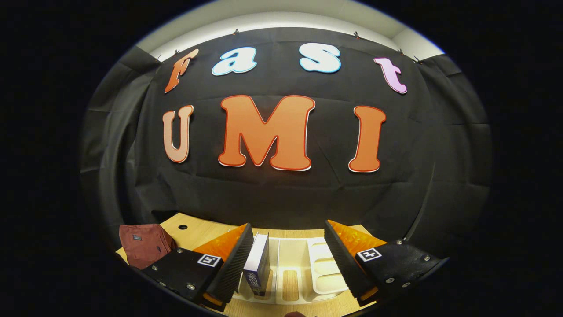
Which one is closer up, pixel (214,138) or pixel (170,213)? Pixel (214,138)
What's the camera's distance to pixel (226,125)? 48 centimeters
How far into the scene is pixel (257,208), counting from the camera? 56 centimeters
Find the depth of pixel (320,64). 41 centimeters
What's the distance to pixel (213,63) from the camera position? 47 centimeters
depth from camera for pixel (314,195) 51 centimeters
